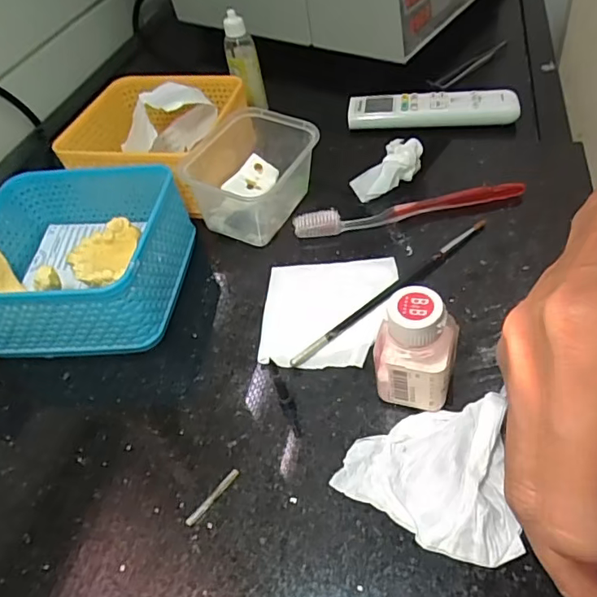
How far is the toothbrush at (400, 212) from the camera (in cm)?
42.2
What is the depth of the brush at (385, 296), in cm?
36.8
